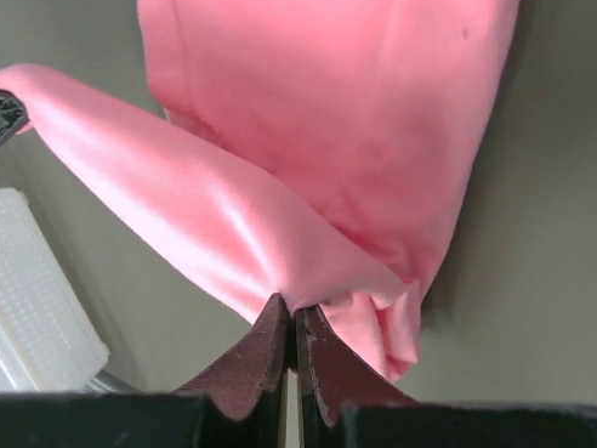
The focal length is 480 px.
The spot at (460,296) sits twenty-two centimetres from the camera.
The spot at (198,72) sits twenty-seven centimetres from the camera.
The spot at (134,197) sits nineteen centimetres from the camera.
